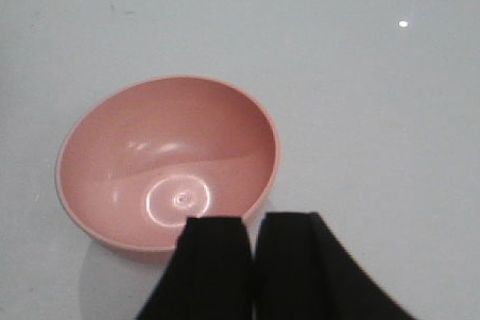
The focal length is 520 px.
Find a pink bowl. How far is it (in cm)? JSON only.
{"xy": [170, 150], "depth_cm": 37.2}
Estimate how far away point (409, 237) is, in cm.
34.0
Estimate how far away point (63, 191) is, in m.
0.296
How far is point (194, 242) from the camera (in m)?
0.100
